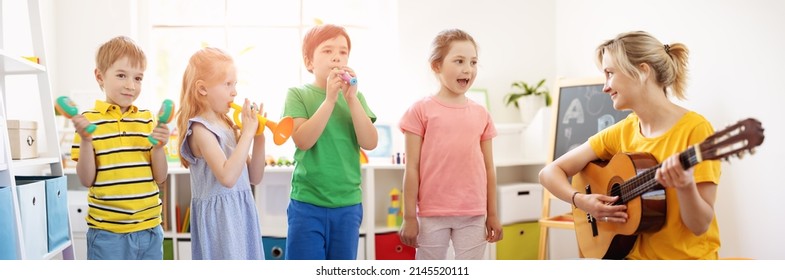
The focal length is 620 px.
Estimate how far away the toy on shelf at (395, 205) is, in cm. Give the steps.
Opposite edges: (396, 188), (393, 227)
Actual span ≈ 15.7 cm
Apparent span = √((396 - 393)² + (227 - 188)²) = 39 px
Depth = focal length × actual span / apparent span = 620 × 15.7 / 39 = 249.6 cm
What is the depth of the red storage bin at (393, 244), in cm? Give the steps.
Opposite edges: (374, 249), (415, 249)
Actual span ≈ 15.6 cm
Apparent span = 415 - 374 = 41 px
Depth = focal length × actual span / apparent span = 620 × 15.6 / 41 = 235.9 cm
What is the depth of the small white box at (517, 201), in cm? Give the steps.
Opposite edges: (498, 204), (541, 204)
Actual span ≈ 17.4 cm
Apparent span = 541 - 498 = 43 px
Depth = focal length × actual span / apparent span = 620 × 17.4 / 43 = 250.9 cm
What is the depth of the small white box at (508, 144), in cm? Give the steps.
Opposite edges: (508, 123), (508, 164)
Actual span ≈ 17.2 cm
Apparent span = 164 - 123 = 41 px
Depth = focal length × actual span / apparent span = 620 × 17.2 / 41 = 260.1 cm
